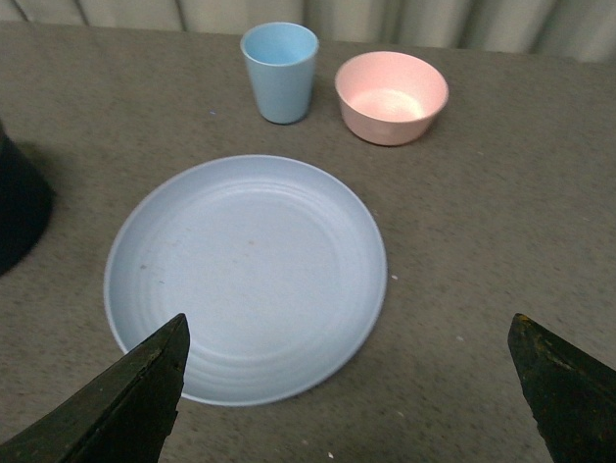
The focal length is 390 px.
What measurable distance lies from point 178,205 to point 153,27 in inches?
13.51

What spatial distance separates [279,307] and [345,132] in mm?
219

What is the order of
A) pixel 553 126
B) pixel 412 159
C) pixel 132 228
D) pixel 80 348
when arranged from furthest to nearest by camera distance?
pixel 553 126 > pixel 412 159 > pixel 132 228 > pixel 80 348

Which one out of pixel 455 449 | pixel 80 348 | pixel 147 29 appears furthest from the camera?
pixel 147 29

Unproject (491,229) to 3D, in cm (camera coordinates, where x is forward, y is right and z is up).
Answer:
(36.4, 17.2, 0.2)

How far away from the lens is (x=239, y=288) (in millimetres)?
322

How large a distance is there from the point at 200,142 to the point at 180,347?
36.5 cm

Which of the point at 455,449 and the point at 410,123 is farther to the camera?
the point at 410,123

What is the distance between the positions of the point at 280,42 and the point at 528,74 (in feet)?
1.062

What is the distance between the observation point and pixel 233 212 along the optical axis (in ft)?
1.193

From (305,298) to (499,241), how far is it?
0.618ft

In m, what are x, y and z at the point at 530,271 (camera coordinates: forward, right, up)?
(0.339, 0.195, -0.035)

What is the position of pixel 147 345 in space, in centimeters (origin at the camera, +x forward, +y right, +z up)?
(8.4, -3.5, -2.5)

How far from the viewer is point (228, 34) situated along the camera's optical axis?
54.1 centimetres

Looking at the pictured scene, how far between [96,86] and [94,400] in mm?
513

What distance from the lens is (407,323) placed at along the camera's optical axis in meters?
0.312

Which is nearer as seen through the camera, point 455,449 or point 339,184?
point 455,449

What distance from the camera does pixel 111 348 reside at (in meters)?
0.300

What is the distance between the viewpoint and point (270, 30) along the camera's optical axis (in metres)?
0.416

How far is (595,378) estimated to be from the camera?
0.242 feet

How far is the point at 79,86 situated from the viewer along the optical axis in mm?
480

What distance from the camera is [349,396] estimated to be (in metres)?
0.282

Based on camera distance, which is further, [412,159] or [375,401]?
[412,159]
